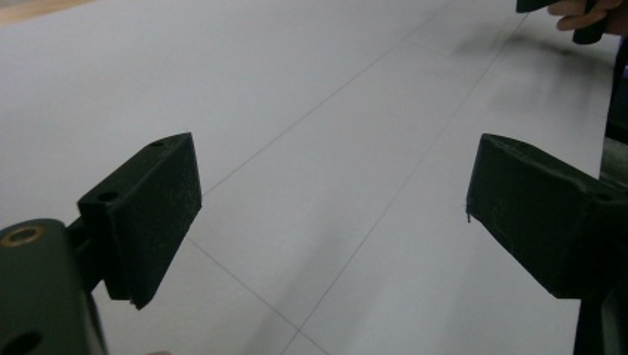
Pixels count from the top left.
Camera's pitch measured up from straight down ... 42°
